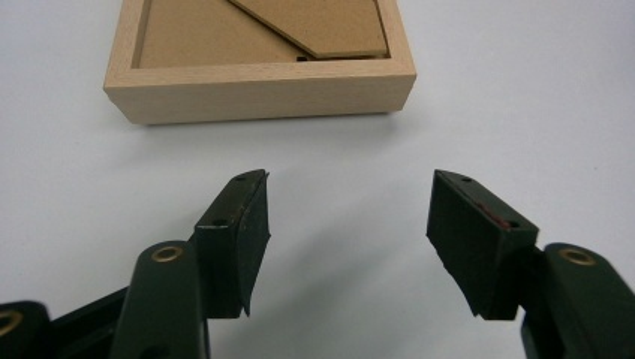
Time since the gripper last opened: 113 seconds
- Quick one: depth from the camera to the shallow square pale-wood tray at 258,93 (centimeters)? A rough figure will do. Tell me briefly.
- It's 13 cm away.
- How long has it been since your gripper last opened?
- It has been 113 seconds since the gripper last opened.
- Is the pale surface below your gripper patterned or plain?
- It is plain, with only some soft shadows on it.
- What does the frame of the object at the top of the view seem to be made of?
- It seems to be made of light-coloured wood.
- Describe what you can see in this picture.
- Two black gripper fingers are held open above a plain whitish surface, with part of a shallow wooden tray holding a flat brown board at the top of the view.
